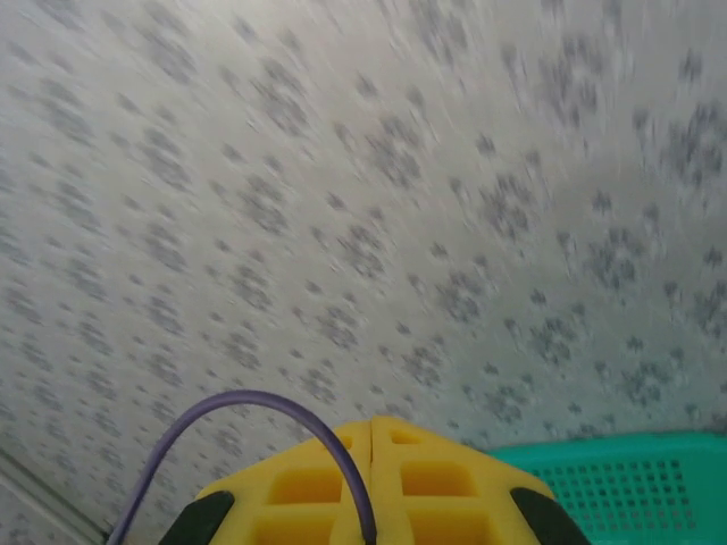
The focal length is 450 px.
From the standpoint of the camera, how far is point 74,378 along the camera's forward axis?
1.821 feet

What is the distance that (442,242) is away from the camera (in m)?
0.337

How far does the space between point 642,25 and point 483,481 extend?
27.5cm

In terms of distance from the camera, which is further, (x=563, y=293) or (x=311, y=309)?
(x=311, y=309)

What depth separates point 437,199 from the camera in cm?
31.9

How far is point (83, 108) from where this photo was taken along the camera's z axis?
0.342 m

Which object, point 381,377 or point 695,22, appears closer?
point 695,22

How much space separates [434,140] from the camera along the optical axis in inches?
11.69

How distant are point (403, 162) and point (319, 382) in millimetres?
249

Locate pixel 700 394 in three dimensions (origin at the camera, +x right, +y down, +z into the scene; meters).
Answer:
(0.277, 0.101, 0.363)

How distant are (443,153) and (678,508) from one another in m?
0.380

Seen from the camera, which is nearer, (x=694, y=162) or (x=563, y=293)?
(x=694, y=162)

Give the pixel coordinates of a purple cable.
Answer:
(244, 396)

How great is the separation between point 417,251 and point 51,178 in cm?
32.6

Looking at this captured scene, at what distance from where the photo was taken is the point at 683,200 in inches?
11.16

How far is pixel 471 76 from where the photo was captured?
10.68 inches

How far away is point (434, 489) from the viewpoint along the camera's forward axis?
0.240 ft

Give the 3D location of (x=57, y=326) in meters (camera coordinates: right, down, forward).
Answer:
(-0.352, 0.061, 0.503)
